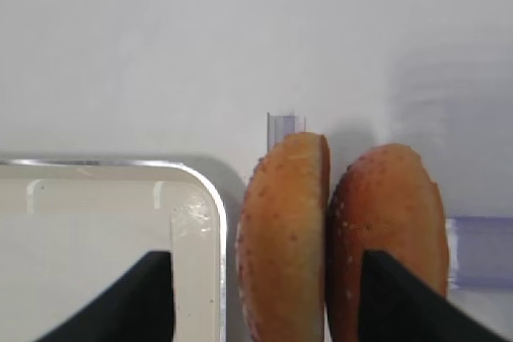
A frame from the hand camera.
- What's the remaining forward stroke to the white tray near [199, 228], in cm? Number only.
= 12.3
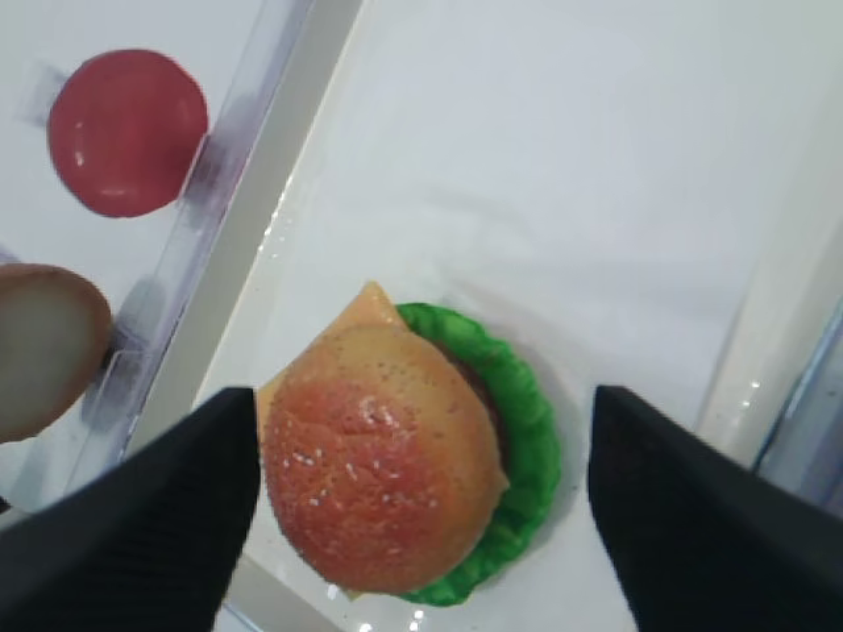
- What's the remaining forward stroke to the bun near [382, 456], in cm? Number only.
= 5.8
